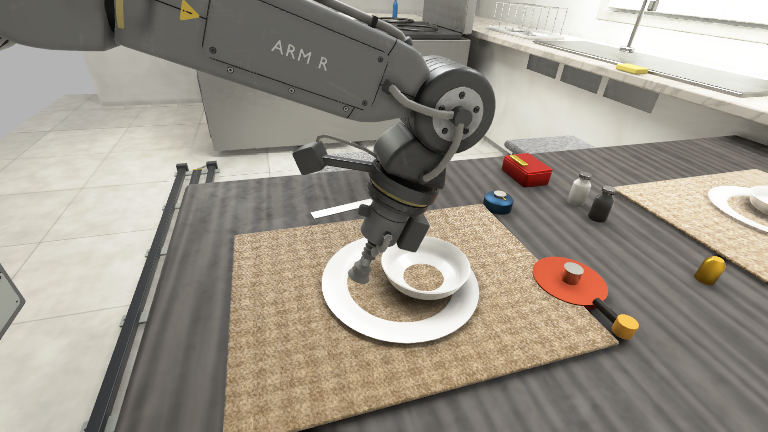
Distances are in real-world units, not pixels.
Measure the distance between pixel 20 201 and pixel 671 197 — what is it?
10.832 feet

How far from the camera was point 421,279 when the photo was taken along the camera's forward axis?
0.724 m

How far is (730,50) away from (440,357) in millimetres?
2687

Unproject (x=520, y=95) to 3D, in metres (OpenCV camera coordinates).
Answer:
(1.069, -0.943, 2.902)

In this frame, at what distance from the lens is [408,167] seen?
1.044ft

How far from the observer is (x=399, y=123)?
346mm

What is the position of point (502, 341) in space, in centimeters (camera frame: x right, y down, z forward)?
(19.4, 20.6, 60.8)

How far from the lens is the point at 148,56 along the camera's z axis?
3.738m

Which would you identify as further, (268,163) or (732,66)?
(268,163)

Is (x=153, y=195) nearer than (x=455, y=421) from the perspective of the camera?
No

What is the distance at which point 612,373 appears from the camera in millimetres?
580

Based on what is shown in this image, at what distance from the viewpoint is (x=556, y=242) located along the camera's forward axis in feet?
2.849

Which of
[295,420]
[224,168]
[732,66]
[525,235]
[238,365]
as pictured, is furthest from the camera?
[224,168]

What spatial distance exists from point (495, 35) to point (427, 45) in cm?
53.5

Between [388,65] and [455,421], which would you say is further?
[455,421]

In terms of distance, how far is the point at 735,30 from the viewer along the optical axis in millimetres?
2064

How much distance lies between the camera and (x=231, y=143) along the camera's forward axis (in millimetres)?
2911

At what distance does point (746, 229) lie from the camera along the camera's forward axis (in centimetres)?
93.0

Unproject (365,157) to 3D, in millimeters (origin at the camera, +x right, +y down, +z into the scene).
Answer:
(-76, -239, 1515)

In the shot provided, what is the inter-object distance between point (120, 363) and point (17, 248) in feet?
3.792

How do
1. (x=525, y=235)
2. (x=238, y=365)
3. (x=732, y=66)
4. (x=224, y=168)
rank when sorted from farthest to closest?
(x=224, y=168) → (x=732, y=66) → (x=525, y=235) → (x=238, y=365)

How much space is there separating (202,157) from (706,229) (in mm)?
3043

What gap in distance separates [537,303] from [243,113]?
2.695 metres
